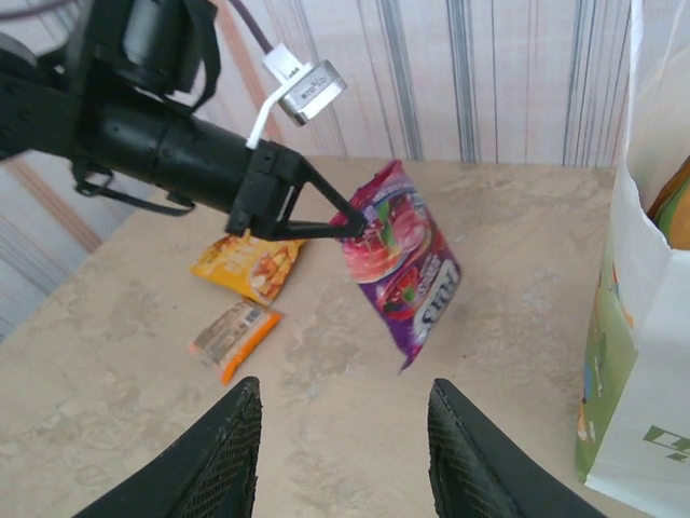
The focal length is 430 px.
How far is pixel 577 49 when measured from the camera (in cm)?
46.3

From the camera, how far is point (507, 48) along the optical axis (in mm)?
495

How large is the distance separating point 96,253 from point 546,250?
28.64 inches

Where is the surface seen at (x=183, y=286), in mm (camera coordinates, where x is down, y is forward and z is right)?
(44, 623, -233)

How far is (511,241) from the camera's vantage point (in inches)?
19.95

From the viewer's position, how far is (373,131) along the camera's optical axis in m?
0.670

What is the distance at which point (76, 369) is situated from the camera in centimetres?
56.9

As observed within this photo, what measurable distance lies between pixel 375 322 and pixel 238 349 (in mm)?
163

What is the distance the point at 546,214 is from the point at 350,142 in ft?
1.093

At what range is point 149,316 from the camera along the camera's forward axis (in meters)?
0.600

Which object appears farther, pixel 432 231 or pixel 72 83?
pixel 432 231

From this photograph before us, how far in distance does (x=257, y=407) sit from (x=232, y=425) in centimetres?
1.5

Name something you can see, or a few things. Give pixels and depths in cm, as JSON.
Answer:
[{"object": "purple packet", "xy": [401, 259], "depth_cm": 34.8}, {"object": "bag", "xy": [647, 324], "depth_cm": 17.1}]

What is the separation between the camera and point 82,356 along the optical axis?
584mm

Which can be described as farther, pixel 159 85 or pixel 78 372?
pixel 78 372

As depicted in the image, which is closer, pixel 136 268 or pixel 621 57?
pixel 621 57

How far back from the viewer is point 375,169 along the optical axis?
2.245 feet

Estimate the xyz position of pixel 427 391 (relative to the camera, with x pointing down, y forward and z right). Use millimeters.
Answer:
(131, 411, 82)
